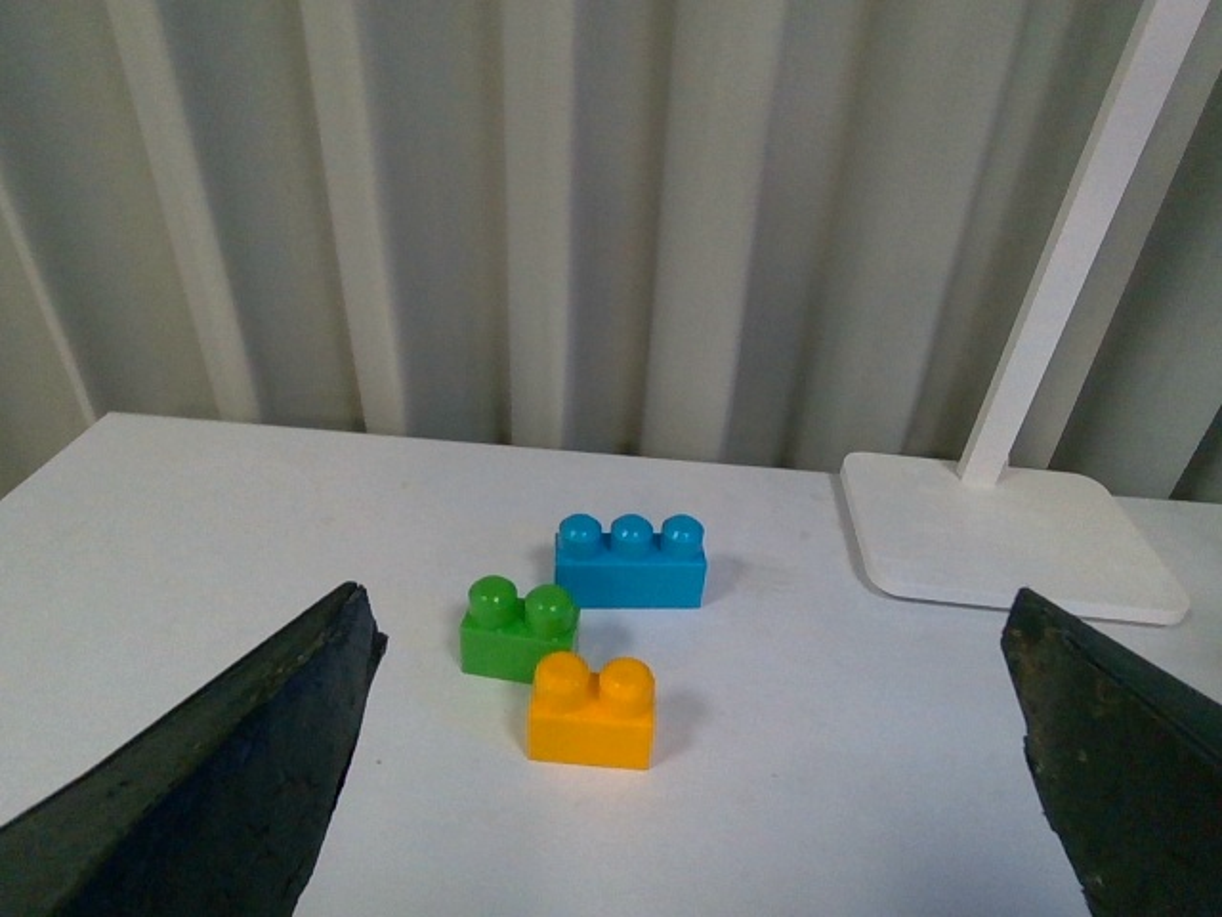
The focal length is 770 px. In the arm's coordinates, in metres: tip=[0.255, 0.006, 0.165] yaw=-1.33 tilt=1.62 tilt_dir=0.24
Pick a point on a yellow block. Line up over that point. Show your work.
Yellow block: pixel (594, 713)
Going straight down, the gripper lands: below the image
Error right in the image ≈ -0.012 m
Error up in the image ≈ 0.204 m
Image right, in the arm's axes = (cos(yaw), sin(yaw)) = (cos(-1.33), sin(-1.33)) = (0.238, -0.971)
Image up, in the arm's axes = (-sin(yaw), cos(yaw)) = (0.971, 0.238)
Move = error right × image right + error up × image up = -0.012 × (0.238, -0.971) + 0.204 × (0.971, 0.238) = (0.195, 0.060) m
Target = tip + move = (0.255, 0.006) + (0.195, 0.060) = (0.450, 0.066) m
Distance to move = √(0.195² + 0.060²) = 0.204 m
Lined up before moving (within 0.02 m)? 0.204 ≥ 0.02, so no
